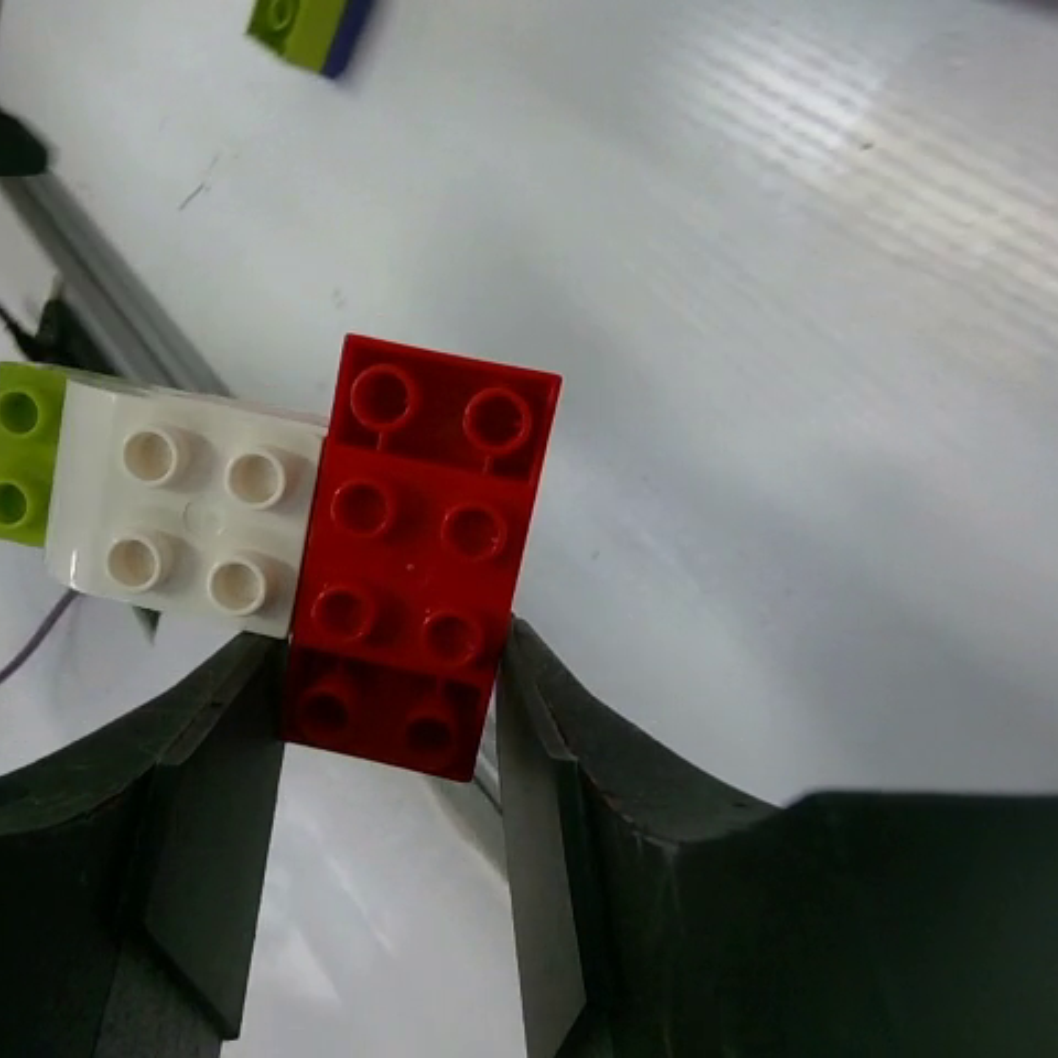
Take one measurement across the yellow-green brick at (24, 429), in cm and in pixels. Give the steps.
Actual span ≈ 3.0 cm
Edges: (9, 540), (33, 365)
Apparent span = sqrt((33 - 9)^2 + (540 - 365)^2) = 177 px
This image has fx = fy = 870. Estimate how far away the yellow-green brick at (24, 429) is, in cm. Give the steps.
Depth = focal length * actual span / apparent span = 870 * 3.0 / 177 = 14.7 cm
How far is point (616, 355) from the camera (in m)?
0.299
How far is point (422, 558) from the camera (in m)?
0.125
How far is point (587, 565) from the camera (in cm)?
31.6
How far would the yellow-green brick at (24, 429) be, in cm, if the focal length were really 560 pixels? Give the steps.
Depth = focal length * actual span / apparent span = 560 * 3.0 / 177 = 9.5 cm
